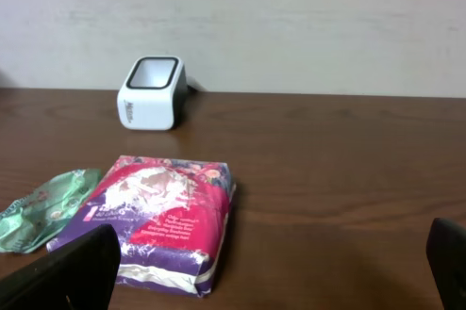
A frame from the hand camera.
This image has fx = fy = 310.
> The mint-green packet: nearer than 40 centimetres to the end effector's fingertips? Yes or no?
yes
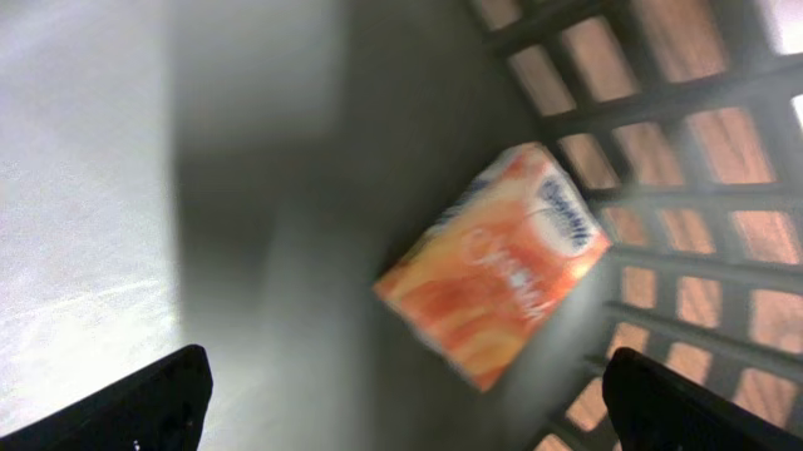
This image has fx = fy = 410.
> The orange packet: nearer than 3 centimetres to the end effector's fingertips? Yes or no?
no
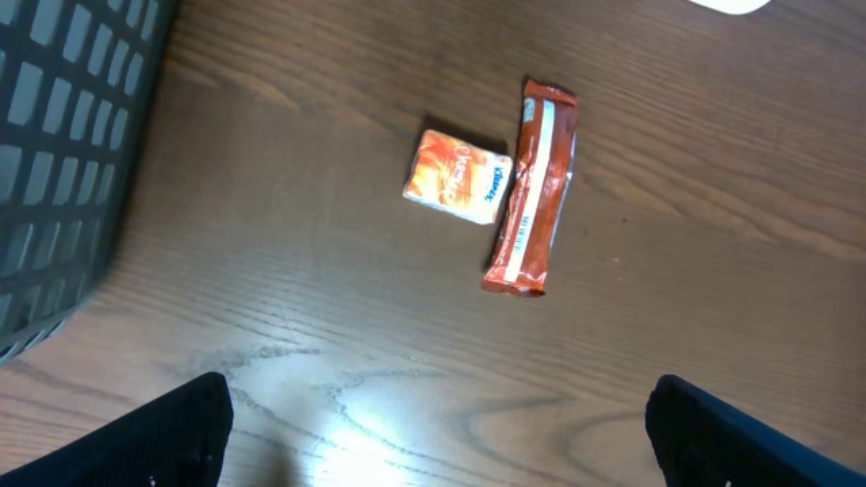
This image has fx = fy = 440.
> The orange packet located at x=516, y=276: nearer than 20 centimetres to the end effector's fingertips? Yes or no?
no
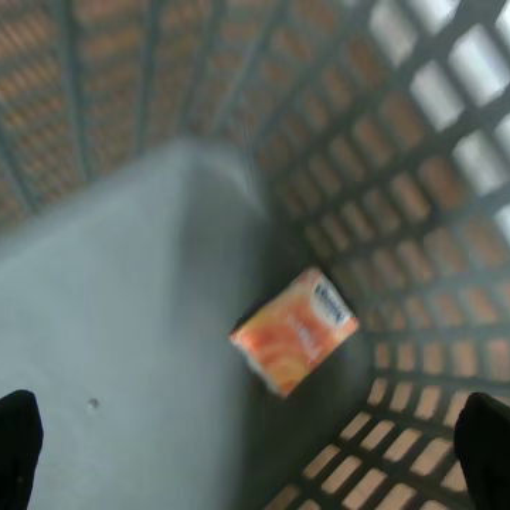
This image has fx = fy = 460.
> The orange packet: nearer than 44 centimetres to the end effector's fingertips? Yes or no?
yes
